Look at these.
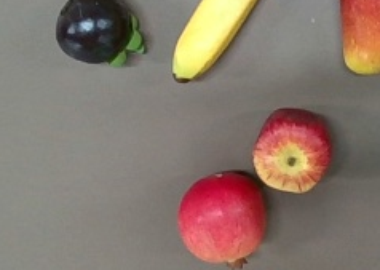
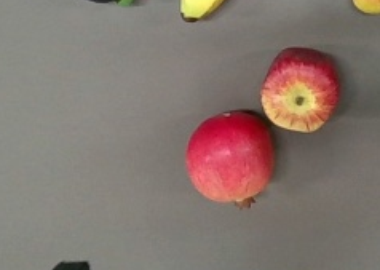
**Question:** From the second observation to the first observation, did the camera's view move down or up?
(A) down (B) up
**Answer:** B

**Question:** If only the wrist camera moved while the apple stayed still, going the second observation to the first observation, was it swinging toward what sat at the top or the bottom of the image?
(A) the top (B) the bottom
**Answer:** A

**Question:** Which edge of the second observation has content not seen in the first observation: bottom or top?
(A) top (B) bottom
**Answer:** B

